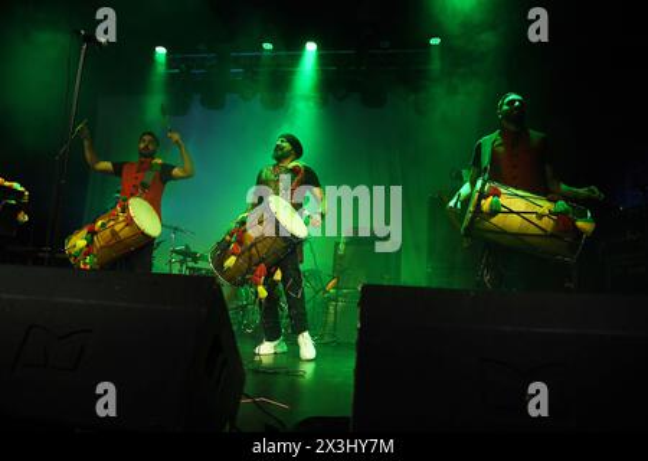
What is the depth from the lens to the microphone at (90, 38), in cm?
375.6
